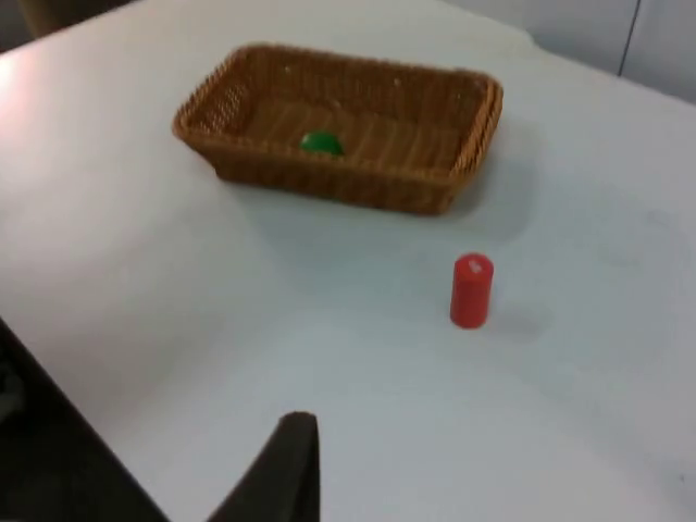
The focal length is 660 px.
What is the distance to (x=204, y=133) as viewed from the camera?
0.611 m

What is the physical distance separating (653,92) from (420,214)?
33.3cm

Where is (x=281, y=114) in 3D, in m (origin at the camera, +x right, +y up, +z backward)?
(-0.073, 0.184, -0.737)

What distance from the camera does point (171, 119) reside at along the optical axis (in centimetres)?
75.9

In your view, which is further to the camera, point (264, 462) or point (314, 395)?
point (314, 395)

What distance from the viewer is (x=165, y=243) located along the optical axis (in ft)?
2.008

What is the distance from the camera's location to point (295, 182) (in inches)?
24.66

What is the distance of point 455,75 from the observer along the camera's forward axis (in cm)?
67.3

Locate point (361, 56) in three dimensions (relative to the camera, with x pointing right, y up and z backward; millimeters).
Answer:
(19, 283, -840)

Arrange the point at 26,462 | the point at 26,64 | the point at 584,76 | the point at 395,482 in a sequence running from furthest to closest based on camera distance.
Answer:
the point at 26,462 → the point at 26,64 → the point at 584,76 → the point at 395,482

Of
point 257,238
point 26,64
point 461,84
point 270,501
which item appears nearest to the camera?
point 270,501

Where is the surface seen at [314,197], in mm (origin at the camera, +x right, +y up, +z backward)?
(-31, 81, -645)

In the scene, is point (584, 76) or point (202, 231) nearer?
point (202, 231)

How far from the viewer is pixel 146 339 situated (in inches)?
21.02

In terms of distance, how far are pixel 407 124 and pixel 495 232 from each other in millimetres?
180

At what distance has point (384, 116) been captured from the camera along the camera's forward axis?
71.7cm

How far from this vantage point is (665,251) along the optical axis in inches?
22.56

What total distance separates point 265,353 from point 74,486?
34.31 inches

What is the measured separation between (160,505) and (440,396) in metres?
0.206

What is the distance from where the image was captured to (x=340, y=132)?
0.708 metres

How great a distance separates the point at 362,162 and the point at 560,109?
283 mm

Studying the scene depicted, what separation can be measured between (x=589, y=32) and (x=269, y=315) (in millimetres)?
559

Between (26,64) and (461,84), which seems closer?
(461,84)
